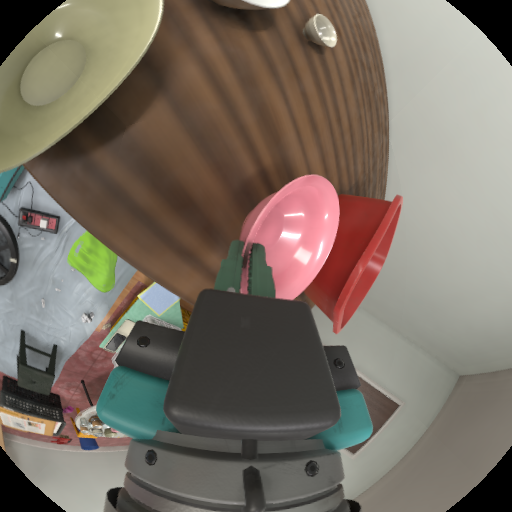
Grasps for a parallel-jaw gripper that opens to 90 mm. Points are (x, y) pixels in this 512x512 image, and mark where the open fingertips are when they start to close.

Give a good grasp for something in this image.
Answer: [[293, 13], [317, 55]]

